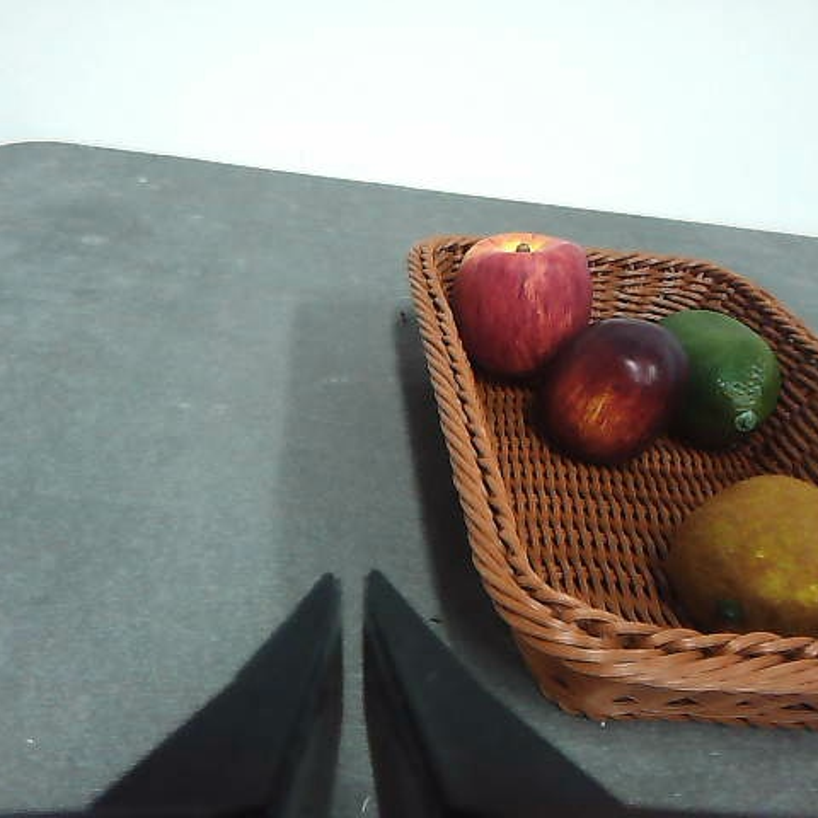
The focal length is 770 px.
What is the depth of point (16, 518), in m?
0.30
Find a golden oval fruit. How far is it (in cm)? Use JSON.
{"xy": [771, 554], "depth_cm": 25.1}
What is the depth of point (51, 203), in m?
0.58
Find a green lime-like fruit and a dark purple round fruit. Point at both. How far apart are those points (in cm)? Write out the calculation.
Green lime-like fruit: at (725, 375), depth ≈ 35.0 cm
Dark purple round fruit: at (610, 387), depth ≈ 32.8 cm
Difference in the image plane ≈ 5.8 cm
Depth difference = 35.0 − 32.8 = 2.2 cm
Total distance = √(difference in the image plane² + depth difference²) = √(5.8² + 2.2²) = 6.2 cm
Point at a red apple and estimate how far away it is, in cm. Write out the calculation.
Pixel: (524, 304)
Opposite edges: (515, 234), (531, 373)
Apparent size = √((531 − 515)² + (373 − 234)²) = 140 px
Physical size ≈ 7.2 cm
Depth = focal length × physical size ÷ apparent size = 770 × 7.2 ÷ 140 = 39.6 cm
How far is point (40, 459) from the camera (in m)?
0.33
